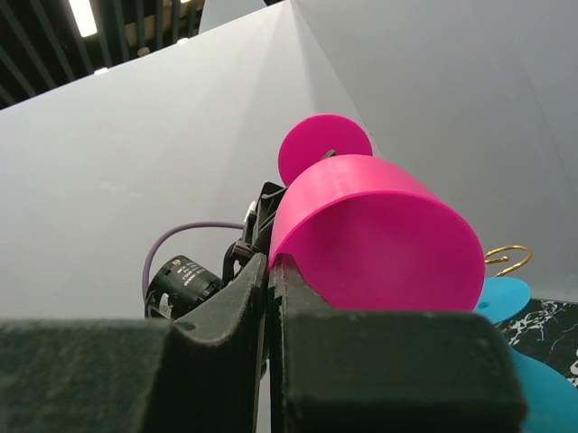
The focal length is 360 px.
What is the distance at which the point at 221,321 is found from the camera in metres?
0.075

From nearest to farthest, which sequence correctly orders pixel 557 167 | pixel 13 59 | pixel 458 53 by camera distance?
pixel 557 167 < pixel 458 53 < pixel 13 59

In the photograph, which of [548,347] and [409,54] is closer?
[548,347]

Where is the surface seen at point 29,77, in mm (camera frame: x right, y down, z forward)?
(-1745, -957, 2354)

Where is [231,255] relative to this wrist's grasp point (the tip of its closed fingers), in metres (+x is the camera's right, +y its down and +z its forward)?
(-0.035, 0.010, 0.113)

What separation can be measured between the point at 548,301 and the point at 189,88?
93.4cm

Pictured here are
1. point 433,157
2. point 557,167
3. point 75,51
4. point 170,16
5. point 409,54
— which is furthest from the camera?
point 170,16

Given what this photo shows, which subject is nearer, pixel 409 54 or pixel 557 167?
pixel 557 167

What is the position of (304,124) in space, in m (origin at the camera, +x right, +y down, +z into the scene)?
(0.011, -0.069, 0.259)

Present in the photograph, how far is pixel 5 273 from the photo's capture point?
0.692m

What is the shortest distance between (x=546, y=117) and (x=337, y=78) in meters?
0.513

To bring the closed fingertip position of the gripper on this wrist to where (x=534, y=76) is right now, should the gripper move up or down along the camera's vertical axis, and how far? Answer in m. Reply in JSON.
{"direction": "up", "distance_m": 0.265}

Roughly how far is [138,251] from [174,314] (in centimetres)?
52.7

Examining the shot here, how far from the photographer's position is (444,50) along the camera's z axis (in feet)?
2.329

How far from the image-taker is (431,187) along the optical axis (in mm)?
921

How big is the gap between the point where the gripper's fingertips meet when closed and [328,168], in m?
0.047

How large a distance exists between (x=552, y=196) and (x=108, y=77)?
3.123 ft

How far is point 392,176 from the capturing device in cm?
13.8

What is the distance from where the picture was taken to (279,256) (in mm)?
133

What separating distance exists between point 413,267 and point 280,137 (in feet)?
2.530

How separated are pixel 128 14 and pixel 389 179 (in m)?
2.861

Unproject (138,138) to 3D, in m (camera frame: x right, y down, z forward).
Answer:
(-0.336, -0.181, 0.786)

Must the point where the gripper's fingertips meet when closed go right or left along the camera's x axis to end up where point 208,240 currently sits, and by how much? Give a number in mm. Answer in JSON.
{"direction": "left", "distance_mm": 180}

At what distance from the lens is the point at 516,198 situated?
2.441ft

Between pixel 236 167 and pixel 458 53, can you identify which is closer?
pixel 458 53

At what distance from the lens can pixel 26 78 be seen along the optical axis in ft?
7.710

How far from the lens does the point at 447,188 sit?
87.9 cm
